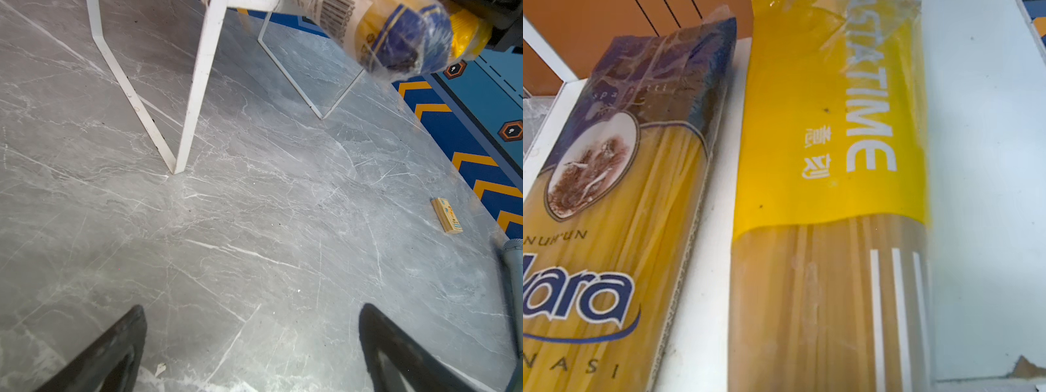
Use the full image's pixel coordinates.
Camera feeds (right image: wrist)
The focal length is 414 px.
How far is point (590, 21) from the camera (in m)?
0.511
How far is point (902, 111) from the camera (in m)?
0.150
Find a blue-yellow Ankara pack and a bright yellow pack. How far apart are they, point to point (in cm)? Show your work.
Blue-yellow Ankara pack: pixel (558, 292), depth: about 14.0 cm
Bright yellow pack: pixel (824, 190), depth: about 12.9 cm
Gap across the image: about 9.6 cm
Depth gap = 14.0 - 12.9 = 1.1 cm
Distance = sqrt(gap across the image^2 + depth gap^2) = sqrt(9.6^2 + 1.1^2) = 9.7 cm
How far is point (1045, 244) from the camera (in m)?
0.140
